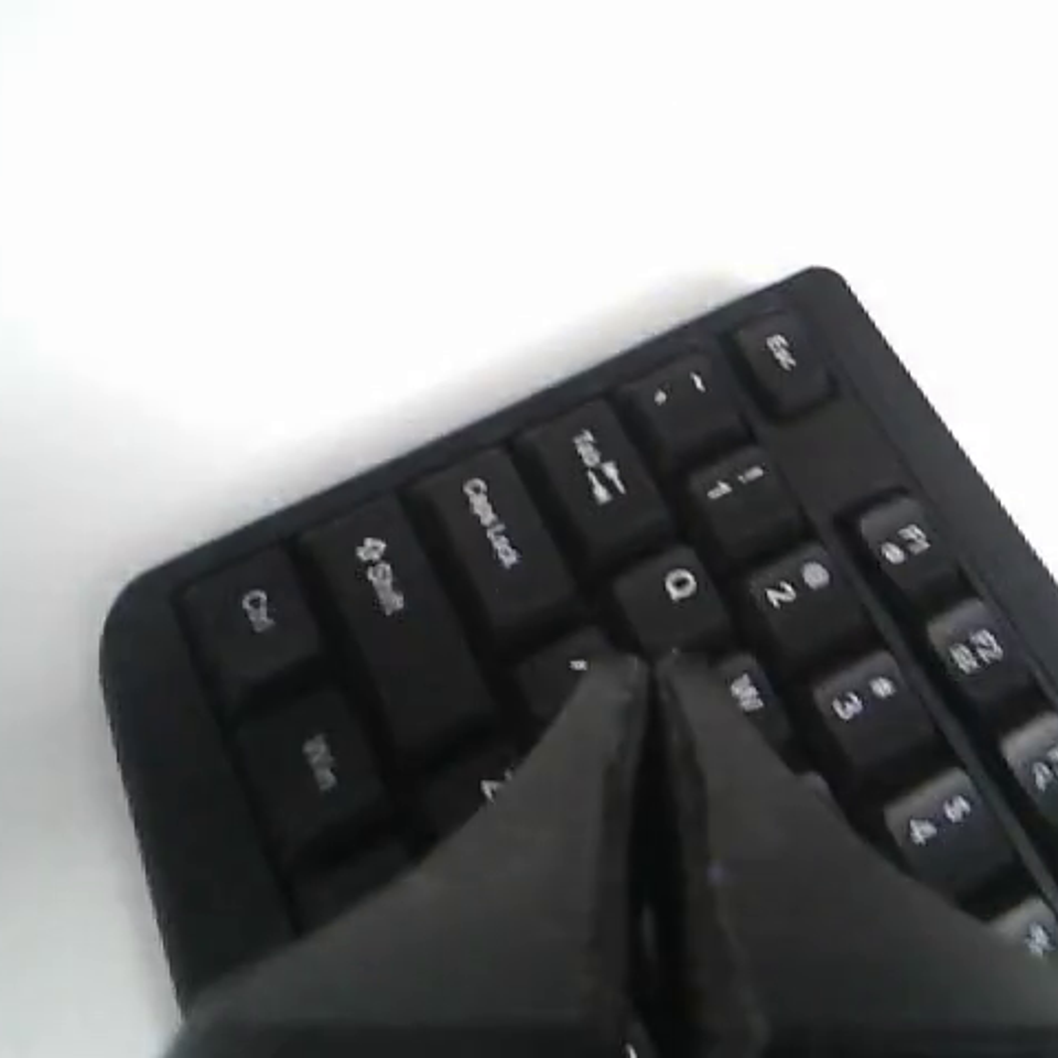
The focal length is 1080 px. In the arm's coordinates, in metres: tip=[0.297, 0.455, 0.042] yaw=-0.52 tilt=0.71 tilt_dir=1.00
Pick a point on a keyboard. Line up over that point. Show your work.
Keyboard: pixel (748, 494)
Going straight down, the gripper lands at: (621, 819)
Gap right in the picture ≈ 0.018 m
Gap up in the picture ≈ 0.049 m
Picture right, in the arm's axes = (cos(yaw), sin(yaw)) = (cos(-0.52), sin(-0.52)) = (0.868, -0.497)
Picture up, in the arm's axes = (-sin(yaw), cos(yaw)) = (0.497, 0.868)
Move = gap right * picture right + gap up * picture up = 0.018 * (0.868, -0.497) + 0.049 * (0.497, 0.868) = (0.040, 0.034) m
Target = tip + move = (0.297, 0.455) + (0.040, 0.034) = (0.337, 0.489) m
Distance to move = sqrt(0.040^2 + 0.034^2) = 0.052 m
Lined up before moving (within 0.02 m)? 0.052 >= 0.02, so no
